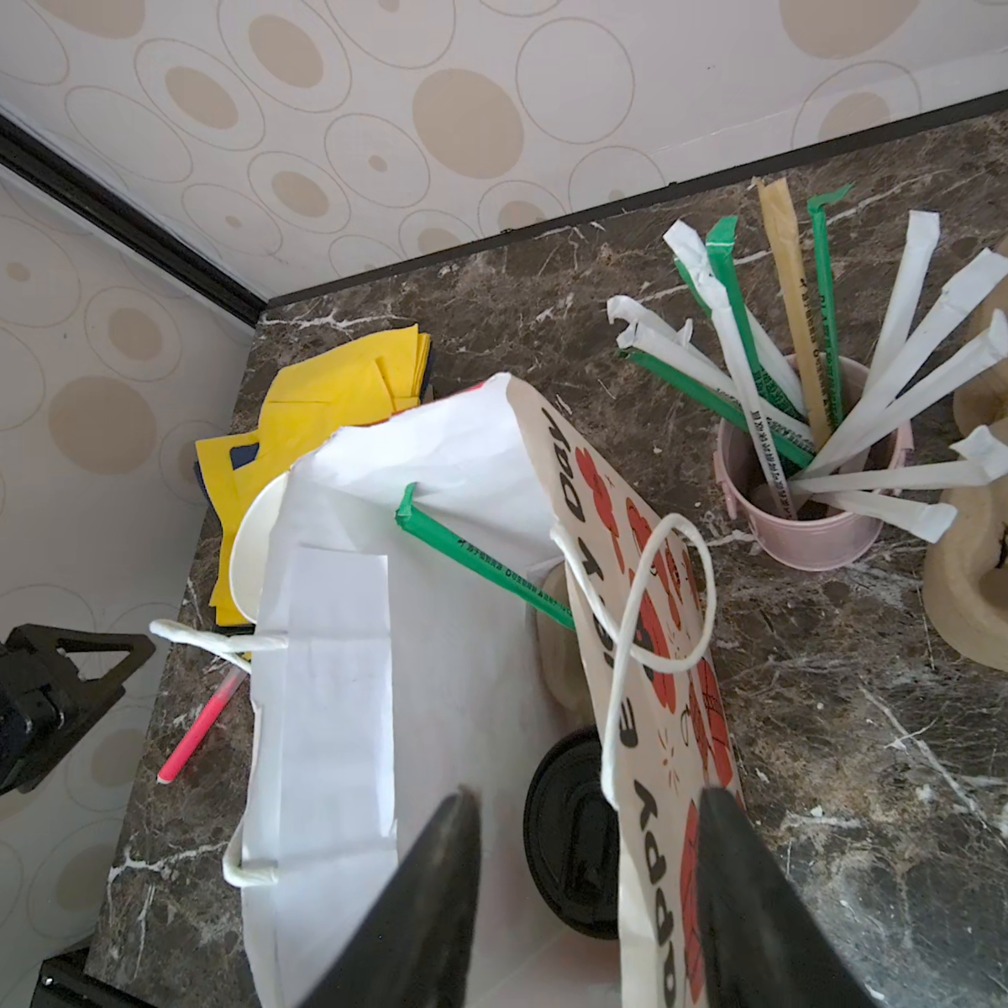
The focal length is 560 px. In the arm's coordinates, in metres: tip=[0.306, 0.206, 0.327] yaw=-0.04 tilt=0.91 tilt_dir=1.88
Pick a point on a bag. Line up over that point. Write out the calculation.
Bag: pixel (340, 664)
Going straight down, the gripper lands at: (789, 762)
Offset right in the image ≈ -0.148 m
Offset up in the image ≈ 0.039 m
Image right, in the arm's axes = (cos(yaw), sin(yaw)) = (cos(-0.04), sin(-0.04)) = (0.999, -0.040)
Image up, in the arm's axes = (-sin(yaw), cos(yaw)) = (0.040, 0.999)
Move = offset right × image right + offset up × image up = -0.148 × (0.999, -0.040) + 0.039 × (0.040, 0.999) = (-0.146, 0.045) m
Target = tip + move = (0.306, 0.206) + (-0.146, 0.045) = (0.160, 0.251) m
Length of the move = √((-0.146)² + 0.045²) = 0.153 m
Already lined up (within 0.02 m)? 0.153 ≥ 0.02, so no
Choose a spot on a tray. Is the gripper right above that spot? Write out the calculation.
Tray: pixel (553, 642)
Going straight down, the gripper lands at: (789, 762)
Offset right in the image ≈ -0.147 m
Offset up in the image ≈ 0.072 m
Image right, in the arm's axes = (cos(yaw), sin(yaw)) = (cos(-0.04), sin(-0.04)) = (0.999, -0.040)
Image up, in the arm's axes = (-sin(yaw), cos(yaw)) = (0.040, 0.999)
Move = offset right × image right + offset up × image up = -0.147 × (0.999, -0.040) + 0.072 × (0.040, 0.999) = (-0.144, 0.078) m
Target = tip + move = (0.306, 0.206) + (-0.144, 0.078) = (0.162, 0.284) m
Length of the move = √((-0.144)² + 0.078²) = 0.164 m
Lined up (within 0.02 m)? 0.164 ≥ 0.02, so no
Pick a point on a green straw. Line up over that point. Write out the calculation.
Green straw: pixel (479, 564)
Going straight down, the gripper lands at: (789, 762)
Offset right in the image ≈ -0.132 m
Offset up in the image ≈ 0.095 m
Image right, in the arm's axes = (cos(yaw), sin(yaw)) = (cos(-0.04), sin(-0.04)) = (0.999, -0.040)
Image up, in the arm's axes = (-sin(yaw), cos(yaw)) = (0.040, 0.999)
Move = offset right × image right + offset up × image up = -0.132 × (0.999, -0.040) + 0.095 × (0.040, 0.999) = (-0.128, 0.100) m
Target = tip + move = (0.306, 0.206) + (-0.128, 0.100) = (0.178, 0.306) m
Length of the move = √((-0.128)² + 0.100²) = 0.162 m
Already lined up (within 0.02 m)? 0.162 ≥ 0.02, so no
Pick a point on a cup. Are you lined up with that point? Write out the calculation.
Cup: pixel (566, 837)
Going straight down, the gripper lands at: (789, 762)
Offset right in the image ≈ -0.094 m
Offset up in the image ≈ -0.030 m
Image right, in the arm's axes = (cos(yaw), sin(yaw)) = (cos(-0.04), sin(-0.04)) = (0.999, -0.040)
Image up, in the arm's axes = (-sin(yaw), cos(yaw)) = (0.040, 0.999)
Move = offset right × image right + offset up × image up = -0.094 × (0.999, -0.040) + (-0.030) × (0.040, 0.999) = (-0.095, -0.026) m
Target = tip + move = (0.306, 0.206) + (-0.095, -0.026) = (0.211, 0.180) m
Length of the move = √((-0.095)² + (-0.026)²) = 0.098 m
Lined up (within 0.02 m)? 0.098 ≥ 0.02, so no
